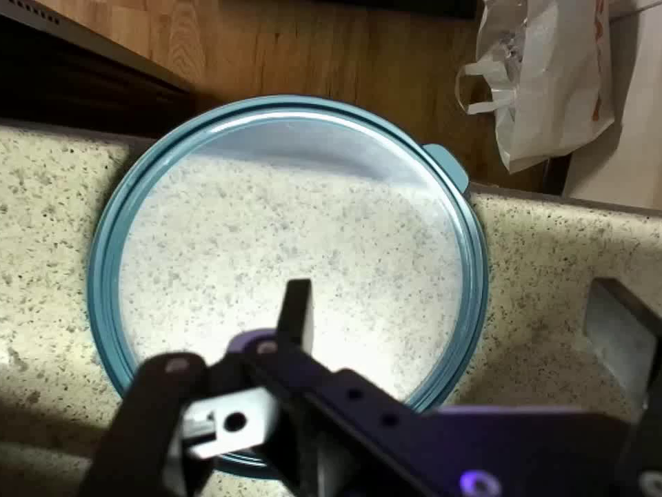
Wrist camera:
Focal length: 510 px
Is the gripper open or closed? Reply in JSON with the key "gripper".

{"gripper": "open"}

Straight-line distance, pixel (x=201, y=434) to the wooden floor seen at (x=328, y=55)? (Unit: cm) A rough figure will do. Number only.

116

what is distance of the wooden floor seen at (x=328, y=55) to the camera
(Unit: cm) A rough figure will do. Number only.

117

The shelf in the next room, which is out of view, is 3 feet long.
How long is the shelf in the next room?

3 feet

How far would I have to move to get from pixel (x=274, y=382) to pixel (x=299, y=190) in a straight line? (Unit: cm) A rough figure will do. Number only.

29

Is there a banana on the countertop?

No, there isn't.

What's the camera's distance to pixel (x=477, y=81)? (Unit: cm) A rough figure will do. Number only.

120

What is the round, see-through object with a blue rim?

A container lid.

